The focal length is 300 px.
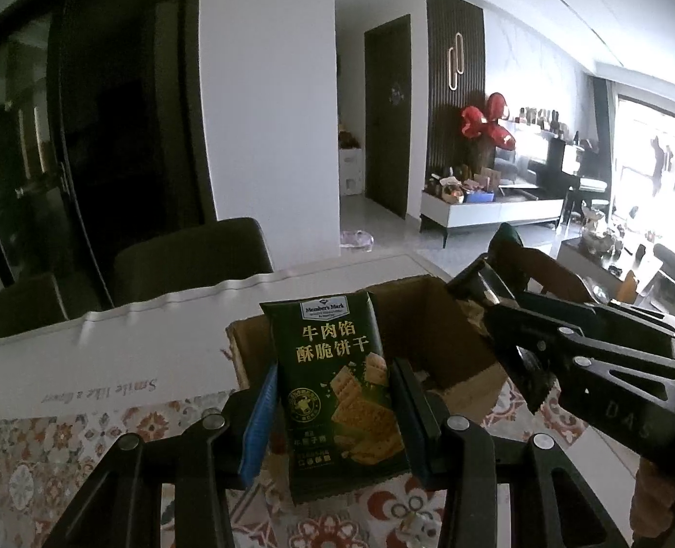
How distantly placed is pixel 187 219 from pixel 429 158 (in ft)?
6.578

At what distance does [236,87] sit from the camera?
1.020 metres

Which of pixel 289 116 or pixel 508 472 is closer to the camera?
pixel 508 472

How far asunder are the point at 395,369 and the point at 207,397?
0.348 m

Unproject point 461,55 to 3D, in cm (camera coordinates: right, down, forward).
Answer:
(105.5, -188.5, 188.3)

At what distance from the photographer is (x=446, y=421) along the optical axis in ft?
0.241

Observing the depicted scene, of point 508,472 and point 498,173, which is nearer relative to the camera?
point 508,472

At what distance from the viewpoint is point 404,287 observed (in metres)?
0.327

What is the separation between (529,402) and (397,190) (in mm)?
3050

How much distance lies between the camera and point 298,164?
130.5cm

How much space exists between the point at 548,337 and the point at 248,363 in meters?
0.264

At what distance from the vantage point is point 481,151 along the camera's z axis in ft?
7.675

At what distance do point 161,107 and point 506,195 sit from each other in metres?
2.899

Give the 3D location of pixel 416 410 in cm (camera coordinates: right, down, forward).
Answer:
(2.5, 4.2, 8.4)

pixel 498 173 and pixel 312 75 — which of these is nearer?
pixel 312 75

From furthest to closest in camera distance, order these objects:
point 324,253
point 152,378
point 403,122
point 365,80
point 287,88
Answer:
point 365,80 → point 403,122 → point 324,253 → point 287,88 → point 152,378

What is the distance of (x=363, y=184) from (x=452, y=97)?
5.460 feet

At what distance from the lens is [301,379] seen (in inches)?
4.31

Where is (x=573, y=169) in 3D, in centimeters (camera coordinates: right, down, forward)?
(299.2, -138.9, 274.6)

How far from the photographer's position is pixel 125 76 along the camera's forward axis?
90.1 cm

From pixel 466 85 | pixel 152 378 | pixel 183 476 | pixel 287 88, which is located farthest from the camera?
pixel 466 85

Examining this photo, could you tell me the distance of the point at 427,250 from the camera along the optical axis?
235.8 centimetres

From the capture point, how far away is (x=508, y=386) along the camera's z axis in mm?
360
